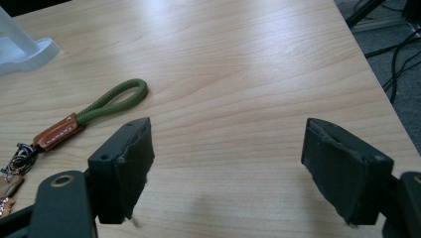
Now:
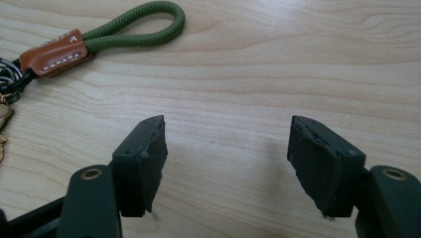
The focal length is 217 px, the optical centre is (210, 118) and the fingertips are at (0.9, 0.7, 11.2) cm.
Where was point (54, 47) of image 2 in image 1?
[56, 126]
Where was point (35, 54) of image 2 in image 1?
[43, 134]
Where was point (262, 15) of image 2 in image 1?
[205, 69]
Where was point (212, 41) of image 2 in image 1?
[168, 95]
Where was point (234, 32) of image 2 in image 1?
[184, 85]
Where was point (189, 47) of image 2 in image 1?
[151, 104]
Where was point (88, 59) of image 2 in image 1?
[79, 130]
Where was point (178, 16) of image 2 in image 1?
[140, 85]
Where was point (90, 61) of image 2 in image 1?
[81, 131]
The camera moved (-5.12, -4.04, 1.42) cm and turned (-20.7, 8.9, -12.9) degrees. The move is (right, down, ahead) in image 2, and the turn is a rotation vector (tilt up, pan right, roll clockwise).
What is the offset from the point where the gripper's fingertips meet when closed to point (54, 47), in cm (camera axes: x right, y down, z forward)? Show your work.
Same point in image 1: (56, 126)
Lens distortion: small
Without the rotation = (56, 126) rotated by (20.7, -8.9, 12.9) degrees = (-7, -9)
Parallax in x = -7 − 54 = -61 px
Pixels from centre = -7 − 210 = -217 px
Depth = (focal length × move right − pixels from centre × move ahead) ÷ parallax = (217 × (-5.12) − (-217) × 1.42) ÷ (-61) = (-1111.04 − (-308.14)) ÷ (-61) = -802.9 ÷ (-61) = 13.2 cm
Right of the camera = (x − centre x) × depth ÷ focal length = (54 − 210) × 13.2 ÷ 217 = -9.5 cm
Down from the camera = (y − centre y) × depth ÷ focal length = (47 − 118) × 13.2 ÷ 217 = -4.3 cm
From the fingertips = (right, down, depth) − fingertips = (-9.5, -4.3, 13.2) − (0.9, 0.7, 11.2) = (-10.4, -5.0, 2.0) cm
If I closed now, would that point be between the fingertips? no
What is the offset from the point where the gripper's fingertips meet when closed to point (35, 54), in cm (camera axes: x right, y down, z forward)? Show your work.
Same point in image 1: (43, 134)
Lens distortion: small
Without the rotation = (43, 134) rotated by (20.7, -8.9, 12.9) degrees = (-25, -2)
Parallax in x = -25 − 35 = -60 px
Pixels from centre = -25 − 210 = -235 px
Depth = (focal length × move right − pixels from centre × move ahead) ÷ parallax = (217 × (-5.12) − (-235) × 1.42) ÷ (-60) = (-1111.04 − (-333.7)) ÷ (-60) = -777.34 ÷ (-60) = 13.0 cm
Right of the camera = (x − centre x) × depth ÷ focal length = (35 − 210) × 13.0 ÷ 217 = -10.5 cm
Down from the camera = (y − centre y) × depth ÷ focal length = (54 − 118) × 13.0 ÷ 217 = -3.8 cm
From the fingertips = (right, down, depth) − fingertips = (-10.5, -3.8, 13.0) − (0.9, 0.7, 11.2) = (-11.4, -4.5, 1.8) cm
If I closed now, would that point be between the fingertips? no
